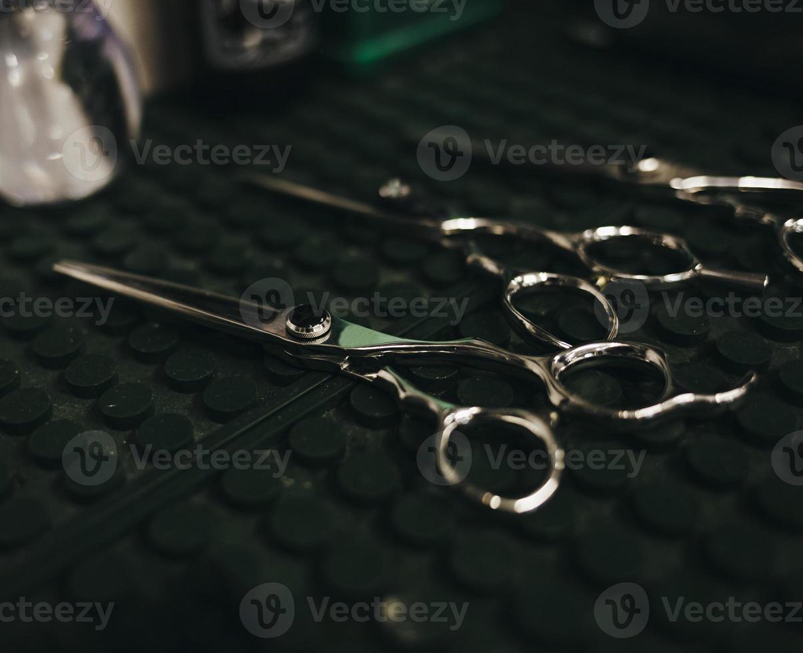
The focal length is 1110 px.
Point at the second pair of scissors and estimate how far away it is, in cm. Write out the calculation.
Location: (528, 233)
Edge pixels: (243, 177), (765, 286)
Size in pixels = sqrt((765 - 243)^2 + (286 - 177)^2) = 533 px
True size ≈ 14.6 cm
Distance from the camera = focal length * true size / size in pixels = 1110 * 14.6 / 533 = 30.4 cm
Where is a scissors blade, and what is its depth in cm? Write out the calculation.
Location: (185, 301)
Edge pixels: (55, 264), (291, 341)
Size in pixels = sqrt((291 - 55)^2 + (341 - 264)^2) = 248 px
True size ≈ 6.4 cm
Distance from the camera = focal length * true size / size in pixels = 1110 * 6.4 / 248 = 28.6 cm
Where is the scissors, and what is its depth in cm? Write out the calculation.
Location: (381, 357)
Edge pixels: (58, 270), (732, 405)
Size in pixels = sqrt((732 - 58)^2 + (405 - 270)^2) = 687 px
True size ≈ 16.6 cm
Distance from the camera = focal length * true size / size in pixels = 1110 * 16.6 / 687 = 26.8 cm
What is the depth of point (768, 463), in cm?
25.4
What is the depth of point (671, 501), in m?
0.24
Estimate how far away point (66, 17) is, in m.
0.31
